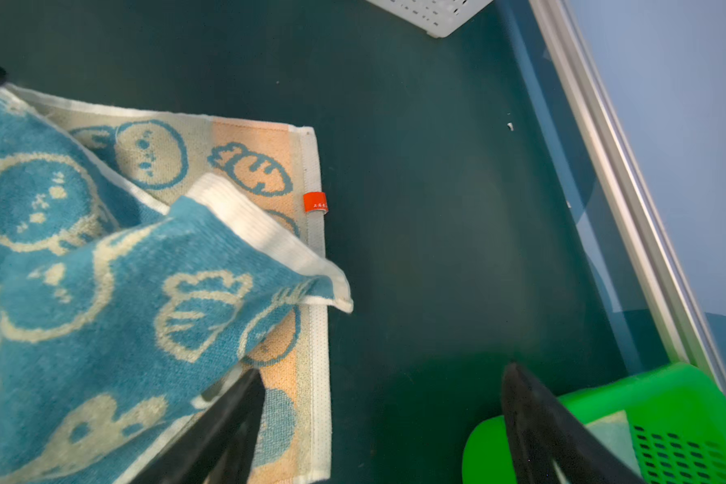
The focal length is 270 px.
> To avoid the green basket at (x=692, y=445), does the gripper need to move down or up in the image?
up
> Is it more than 20 cm in a straight line from the gripper's fingertips to the white perforated basket at (x=439, y=16)?
yep
> Quick one: is the green basket at (x=692, y=445) right or left of the gripper in the frame?
right
> Does the gripper overshoot the green basket at (x=692, y=445) with its fingertips when it advances 17 cm in its pointing direction?
yep
